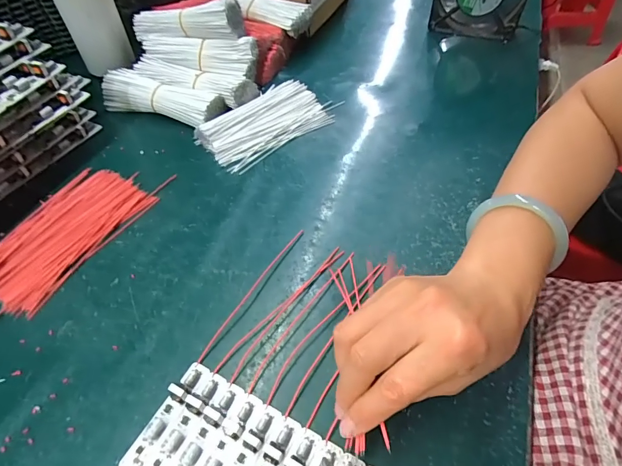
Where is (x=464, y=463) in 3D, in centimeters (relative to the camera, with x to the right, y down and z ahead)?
(9.4, 14.0, 23.4)

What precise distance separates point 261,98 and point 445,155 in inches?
8.85

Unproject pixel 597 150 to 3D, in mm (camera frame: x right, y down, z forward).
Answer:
(222, -64, 298)

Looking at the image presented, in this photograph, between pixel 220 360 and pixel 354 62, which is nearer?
pixel 220 360

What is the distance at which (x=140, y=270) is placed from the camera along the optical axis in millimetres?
325

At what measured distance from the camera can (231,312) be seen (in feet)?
0.984

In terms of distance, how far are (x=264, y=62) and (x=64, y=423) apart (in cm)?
42.7

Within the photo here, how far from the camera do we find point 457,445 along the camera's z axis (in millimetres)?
241

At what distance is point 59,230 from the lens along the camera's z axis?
0.339 metres

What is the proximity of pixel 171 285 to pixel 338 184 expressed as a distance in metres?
0.182

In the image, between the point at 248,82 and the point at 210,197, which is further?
the point at 248,82

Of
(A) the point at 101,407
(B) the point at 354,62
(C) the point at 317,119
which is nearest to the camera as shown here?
(A) the point at 101,407

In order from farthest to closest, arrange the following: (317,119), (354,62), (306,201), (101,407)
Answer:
1. (354,62)
2. (317,119)
3. (306,201)
4. (101,407)

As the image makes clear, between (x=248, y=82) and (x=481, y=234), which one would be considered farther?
(x=248, y=82)

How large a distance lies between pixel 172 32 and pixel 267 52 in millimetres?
116

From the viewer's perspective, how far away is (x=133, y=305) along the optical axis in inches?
12.02

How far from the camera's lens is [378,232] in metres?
0.346

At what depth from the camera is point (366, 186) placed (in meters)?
0.385

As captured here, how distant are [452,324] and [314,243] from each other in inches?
6.37

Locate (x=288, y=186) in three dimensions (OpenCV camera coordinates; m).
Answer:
(-0.023, -0.047, 0.386)

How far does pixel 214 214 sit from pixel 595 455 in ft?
1.121

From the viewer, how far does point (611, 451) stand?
0.247m

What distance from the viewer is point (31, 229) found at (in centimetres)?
33.8
